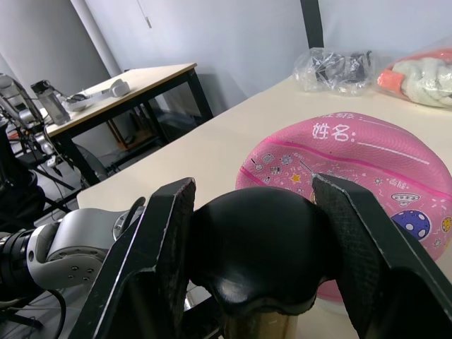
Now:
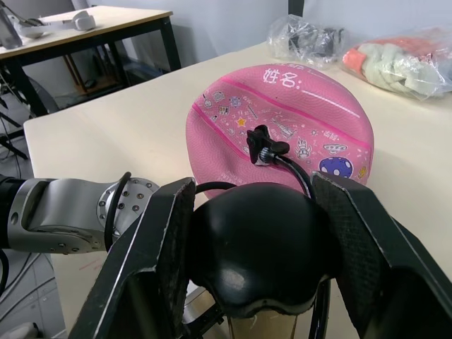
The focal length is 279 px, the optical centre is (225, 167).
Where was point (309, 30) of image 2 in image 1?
[335, 59]
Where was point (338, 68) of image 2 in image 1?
[374, 91]
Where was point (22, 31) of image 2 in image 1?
[70, 107]
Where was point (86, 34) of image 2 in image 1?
[122, 99]
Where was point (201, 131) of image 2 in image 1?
hidden
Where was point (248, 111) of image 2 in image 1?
[301, 166]
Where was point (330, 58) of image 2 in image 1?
[364, 82]
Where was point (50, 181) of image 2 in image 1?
hidden
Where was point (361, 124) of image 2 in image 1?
[435, 170]
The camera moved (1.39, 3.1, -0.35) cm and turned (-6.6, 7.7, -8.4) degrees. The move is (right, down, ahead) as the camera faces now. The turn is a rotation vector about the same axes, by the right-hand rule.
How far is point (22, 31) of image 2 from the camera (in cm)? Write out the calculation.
In image 1: (70, 107)
Lens distortion: small
Corrected for the turn = (70, 107) rotated by (6.6, -7.7, 8.4) degrees = (24, 37)
Shift in y = 37 − 31 = 6 px, too small to triangulate
Estimated depth ≈ 112.2 cm
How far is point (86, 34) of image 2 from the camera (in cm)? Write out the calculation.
In image 1: (122, 99)
Lens distortion: small
Corrected for the turn = (122, 99) rotated by (6.6, -7.7, 8.4) degrees = (87, 40)
Shift in y = 40 − 34 = 6 px, too small to triangulate
Estimated depth ≈ 112.2 cm
